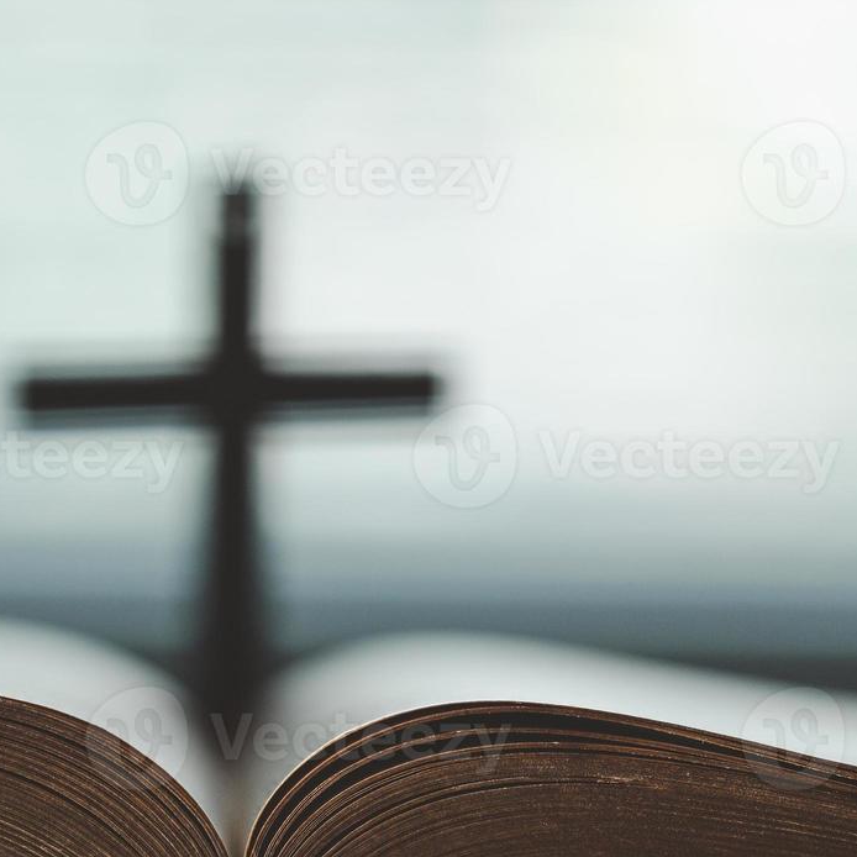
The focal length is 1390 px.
Estimate the distance from the camera to the cross upright post located at [234, 427]. I need it in inches. 13.2
Under 6 inches from the camera, point [114, 172]? True or false? false
If you measured straight from point [768, 394] to the cross upright post located at [234, 427] with a ruler, what would you get, in inches? 5.0
